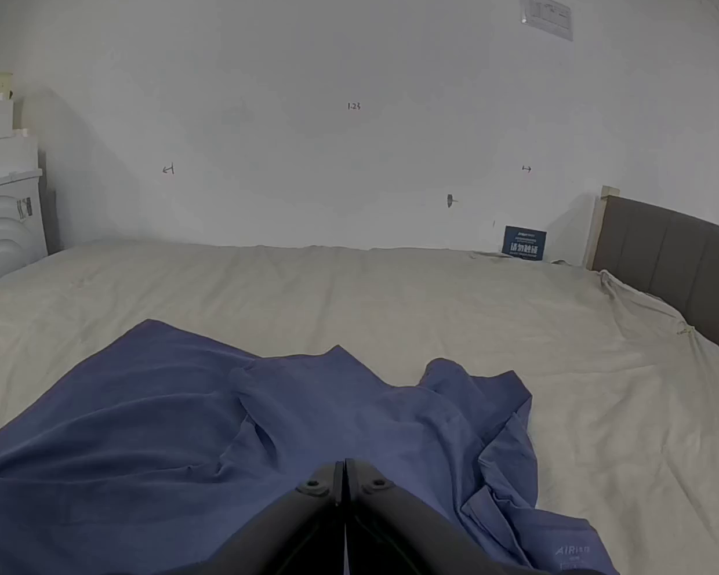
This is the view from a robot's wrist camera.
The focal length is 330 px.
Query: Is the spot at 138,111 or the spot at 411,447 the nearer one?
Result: spot at 411,447
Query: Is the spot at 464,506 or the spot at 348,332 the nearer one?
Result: spot at 464,506
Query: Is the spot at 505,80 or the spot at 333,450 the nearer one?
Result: spot at 333,450
